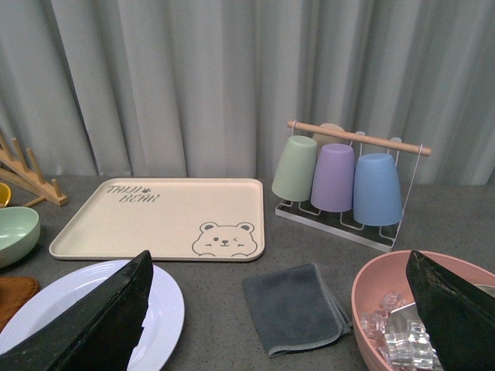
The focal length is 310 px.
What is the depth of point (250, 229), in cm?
59.5
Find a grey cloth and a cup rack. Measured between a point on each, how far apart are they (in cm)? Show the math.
Grey cloth: at (298, 316), depth ~ 41.6 cm
Cup rack: at (341, 224), depth ~ 59.6 cm
Gap in the image plane ~ 15.4 cm
Depth gap = 59.6 - 41.6 = 18.0 cm
Straight-line distance = sqrt(gap in the image plane**2 + depth gap**2) = sqrt(15.4**2 + 18.0**2) = 23.7 cm
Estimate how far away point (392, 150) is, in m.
0.553
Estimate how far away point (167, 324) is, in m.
0.388
